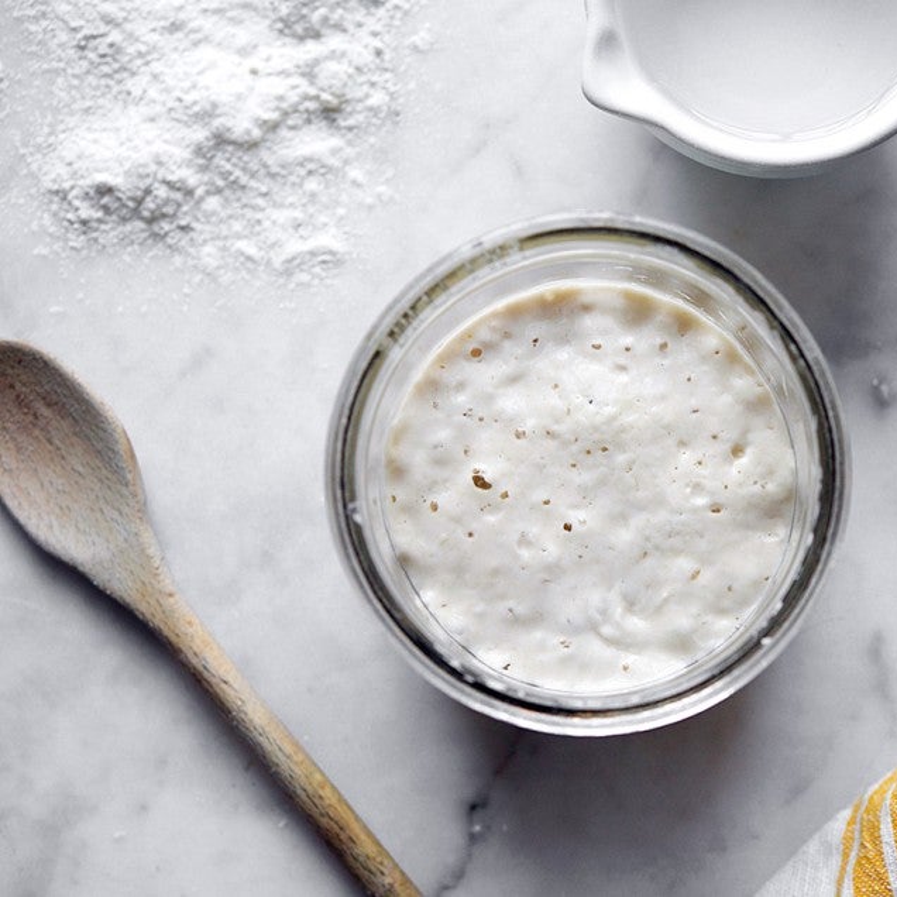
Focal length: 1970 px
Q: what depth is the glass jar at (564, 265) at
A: About 0.436 m
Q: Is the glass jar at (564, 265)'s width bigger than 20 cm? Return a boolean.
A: False
